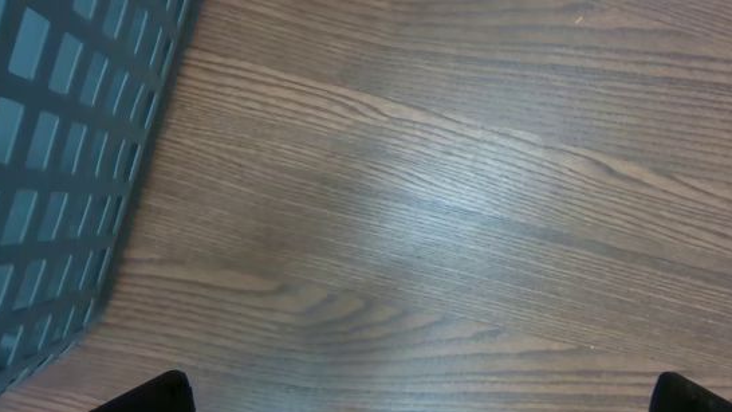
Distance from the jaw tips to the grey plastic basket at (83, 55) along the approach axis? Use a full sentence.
Ignoring sideways offset, the grey plastic basket at (83, 55) is ahead of the fingertips along the tool axis by 14.9 cm.

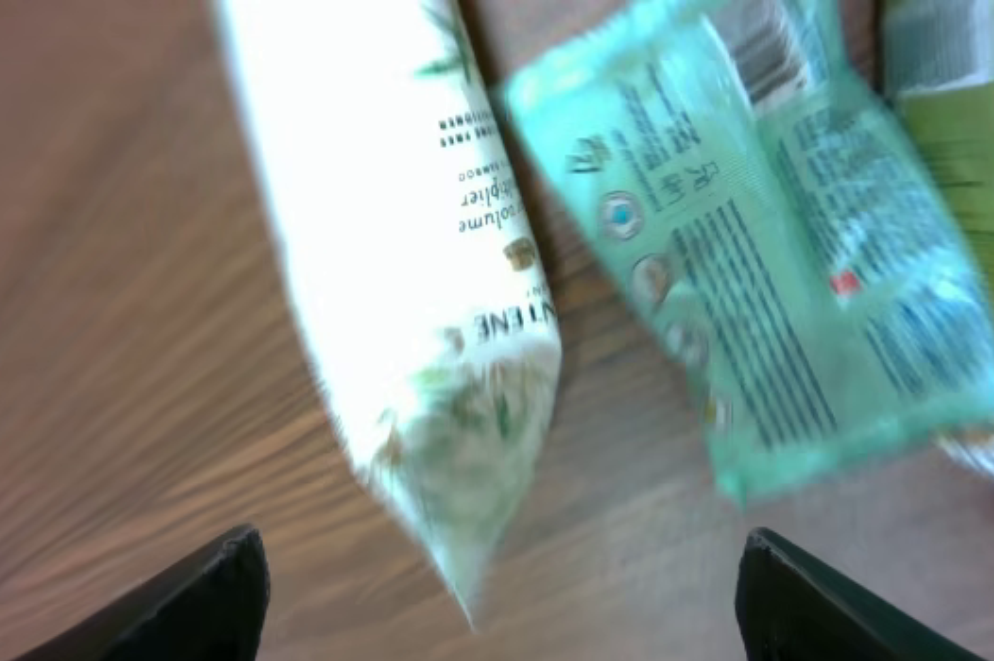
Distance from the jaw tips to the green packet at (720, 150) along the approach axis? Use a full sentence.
Ignoring sideways offset, the green packet at (720, 150) is ahead of the fingertips along the tool axis by 7.5 cm.

